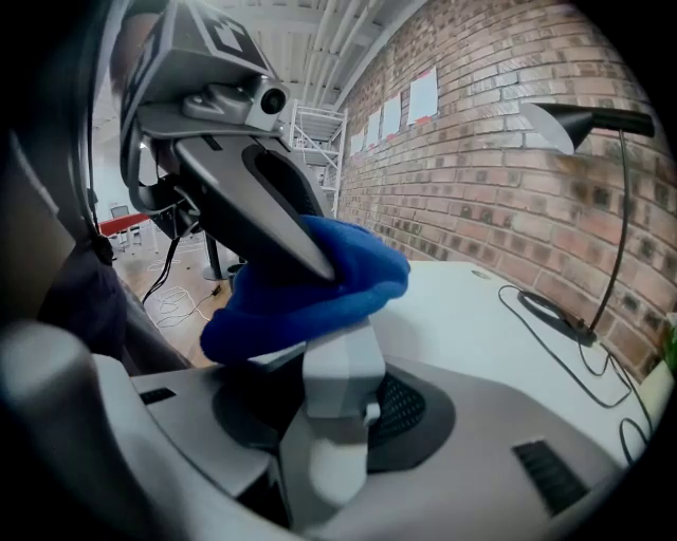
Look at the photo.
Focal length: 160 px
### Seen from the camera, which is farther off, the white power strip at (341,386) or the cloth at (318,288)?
the cloth

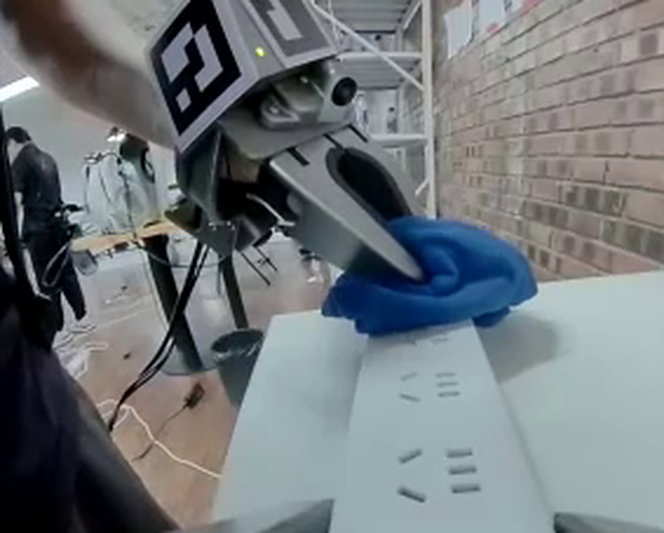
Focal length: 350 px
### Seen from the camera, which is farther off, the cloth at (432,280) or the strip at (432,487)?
the cloth

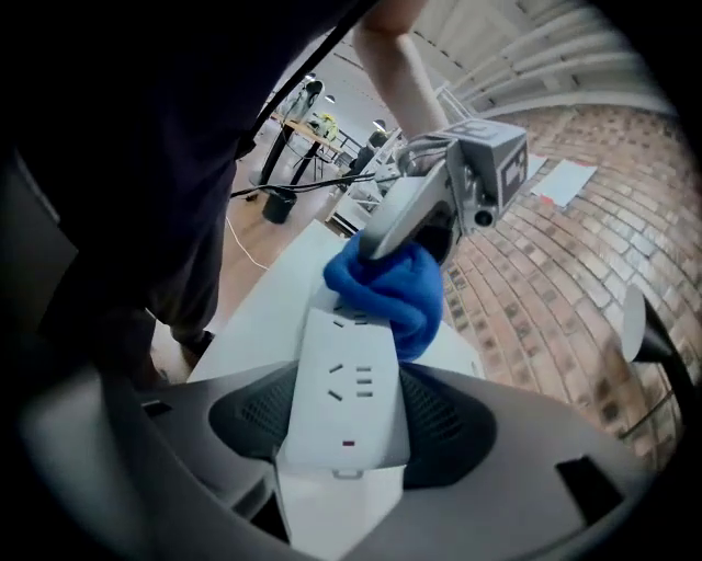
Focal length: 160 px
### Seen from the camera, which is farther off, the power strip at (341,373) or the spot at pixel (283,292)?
the spot at pixel (283,292)

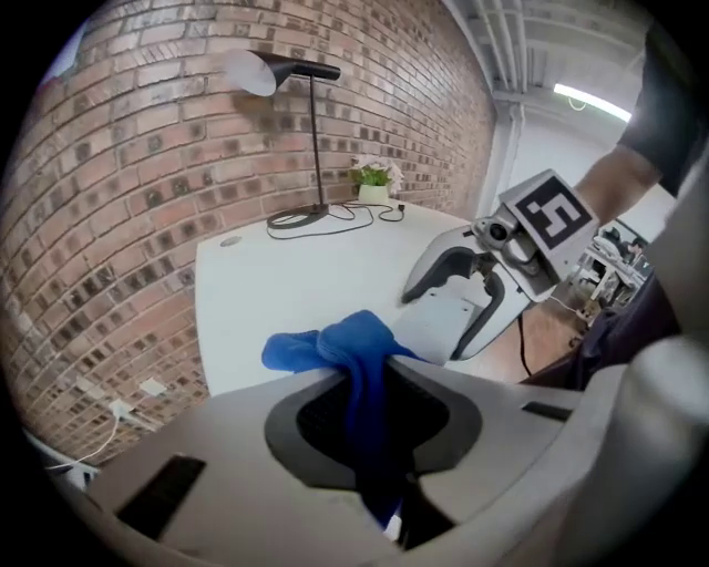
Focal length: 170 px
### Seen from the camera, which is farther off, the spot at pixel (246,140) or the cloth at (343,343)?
the spot at pixel (246,140)

